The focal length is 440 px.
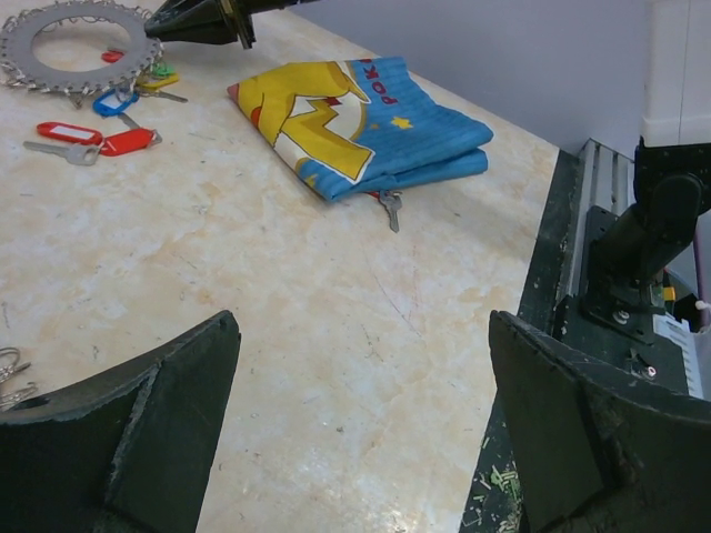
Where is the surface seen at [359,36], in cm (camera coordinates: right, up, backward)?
(-0.3, 38.9, -72.6)

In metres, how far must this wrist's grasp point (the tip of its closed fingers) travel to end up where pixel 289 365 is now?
0.14

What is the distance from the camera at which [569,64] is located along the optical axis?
63.2cm

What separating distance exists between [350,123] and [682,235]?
0.33 m

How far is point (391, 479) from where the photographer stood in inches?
9.88

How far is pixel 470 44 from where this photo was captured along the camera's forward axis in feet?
2.19

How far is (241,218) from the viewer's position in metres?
0.35

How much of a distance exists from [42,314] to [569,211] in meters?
0.55

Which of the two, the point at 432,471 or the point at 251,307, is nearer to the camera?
the point at 432,471

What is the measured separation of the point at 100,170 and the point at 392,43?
1.766ft

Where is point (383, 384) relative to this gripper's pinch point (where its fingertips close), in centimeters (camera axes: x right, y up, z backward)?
(1.4, -5.9, -14.1)

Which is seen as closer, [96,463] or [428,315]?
[96,463]

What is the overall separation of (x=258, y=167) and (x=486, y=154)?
26.6 centimetres

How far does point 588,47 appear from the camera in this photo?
0.61 metres

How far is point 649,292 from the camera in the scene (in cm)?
42.3

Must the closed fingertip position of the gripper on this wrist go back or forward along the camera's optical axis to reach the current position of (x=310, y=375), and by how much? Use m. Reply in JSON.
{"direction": "forward", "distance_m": 0.130}

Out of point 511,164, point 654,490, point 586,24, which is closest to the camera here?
point 654,490

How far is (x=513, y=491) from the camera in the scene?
28.2 cm

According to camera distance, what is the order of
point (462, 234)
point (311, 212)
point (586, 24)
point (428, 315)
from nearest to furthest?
point (428, 315) → point (311, 212) → point (462, 234) → point (586, 24)

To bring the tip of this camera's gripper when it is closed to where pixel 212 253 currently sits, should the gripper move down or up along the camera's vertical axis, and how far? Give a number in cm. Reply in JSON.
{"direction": "up", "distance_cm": 2.9}

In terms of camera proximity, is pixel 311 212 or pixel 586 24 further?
pixel 586 24

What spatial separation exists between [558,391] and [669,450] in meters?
0.04

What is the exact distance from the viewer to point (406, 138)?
459 millimetres

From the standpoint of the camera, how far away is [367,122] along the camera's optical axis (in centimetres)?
47.0

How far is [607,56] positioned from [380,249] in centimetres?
49.4

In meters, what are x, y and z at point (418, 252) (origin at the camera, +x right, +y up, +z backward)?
(0.051, 0.013, -0.388)

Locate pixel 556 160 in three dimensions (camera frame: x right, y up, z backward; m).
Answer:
(0.272, 0.149, -0.602)
